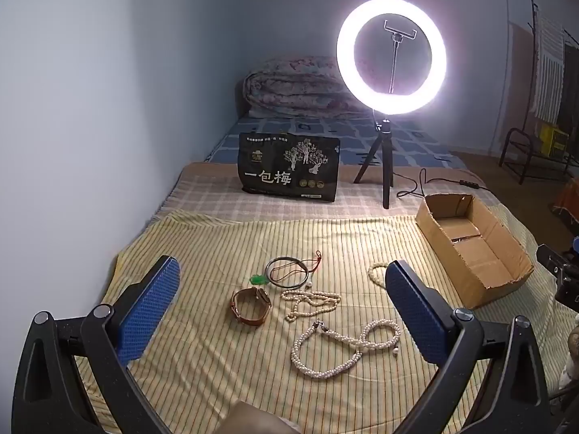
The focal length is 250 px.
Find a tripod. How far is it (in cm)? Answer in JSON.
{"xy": [383, 140], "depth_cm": 53.7}
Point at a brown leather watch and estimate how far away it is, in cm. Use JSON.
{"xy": [258, 293], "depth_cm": 34.4}
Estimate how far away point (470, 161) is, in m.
1.62
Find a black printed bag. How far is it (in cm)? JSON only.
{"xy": [282, 164], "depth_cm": 57.1}
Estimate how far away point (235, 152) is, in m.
0.90
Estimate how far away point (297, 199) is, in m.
0.59
